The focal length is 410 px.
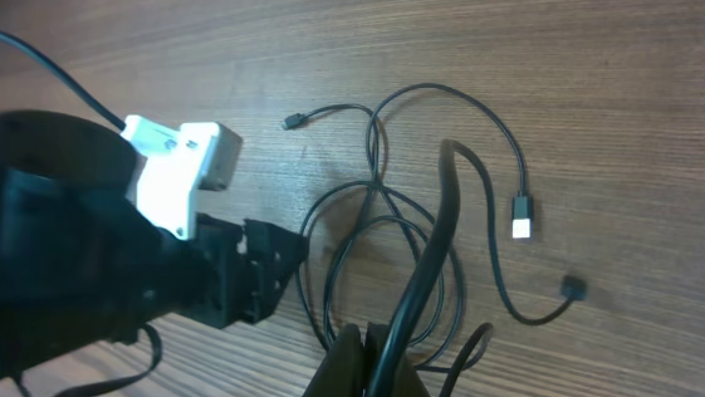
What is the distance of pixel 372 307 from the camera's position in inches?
12.72

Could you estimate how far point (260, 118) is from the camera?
40.6 centimetres

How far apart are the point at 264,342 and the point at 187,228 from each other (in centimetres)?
15.6

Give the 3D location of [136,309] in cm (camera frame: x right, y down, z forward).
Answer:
(-11.6, 6.0, 22.3)

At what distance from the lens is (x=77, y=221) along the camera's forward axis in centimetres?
17.0

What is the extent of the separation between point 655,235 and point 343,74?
272mm

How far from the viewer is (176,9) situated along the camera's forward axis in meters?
0.493

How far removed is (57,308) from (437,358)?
233 millimetres

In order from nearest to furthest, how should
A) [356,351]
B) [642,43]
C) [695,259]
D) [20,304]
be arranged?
[356,351] < [20,304] < [695,259] < [642,43]

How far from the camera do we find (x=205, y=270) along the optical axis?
0.847ft

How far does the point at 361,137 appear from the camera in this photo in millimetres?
354

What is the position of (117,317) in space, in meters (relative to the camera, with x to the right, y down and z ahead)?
(-0.122, 0.062, 0.216)

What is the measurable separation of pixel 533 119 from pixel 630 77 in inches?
2.68

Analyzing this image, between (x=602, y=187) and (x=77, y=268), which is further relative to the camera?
(x=602, y=187)

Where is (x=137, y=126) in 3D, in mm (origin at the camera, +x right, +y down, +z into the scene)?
(-133, -45, 257)

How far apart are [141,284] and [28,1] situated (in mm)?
685

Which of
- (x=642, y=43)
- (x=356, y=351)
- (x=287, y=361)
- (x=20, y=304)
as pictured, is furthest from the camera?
(x=287, y=361)

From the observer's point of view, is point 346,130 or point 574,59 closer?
point 574,59

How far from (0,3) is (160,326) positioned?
2.153 feet

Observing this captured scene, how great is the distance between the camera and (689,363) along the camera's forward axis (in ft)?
0.766

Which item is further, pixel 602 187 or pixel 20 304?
pixel 602 187

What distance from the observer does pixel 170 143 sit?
0.265 meters

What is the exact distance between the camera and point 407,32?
35.2 centimetres
